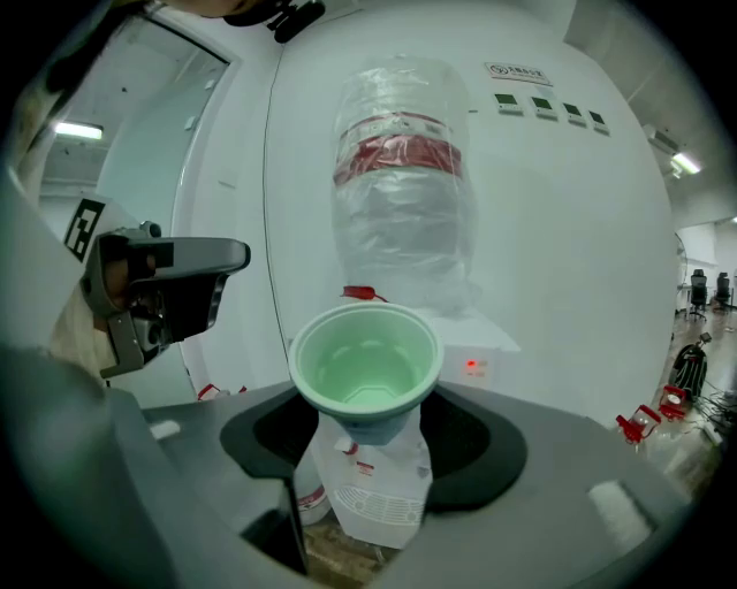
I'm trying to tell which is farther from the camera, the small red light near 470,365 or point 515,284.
point 515,284
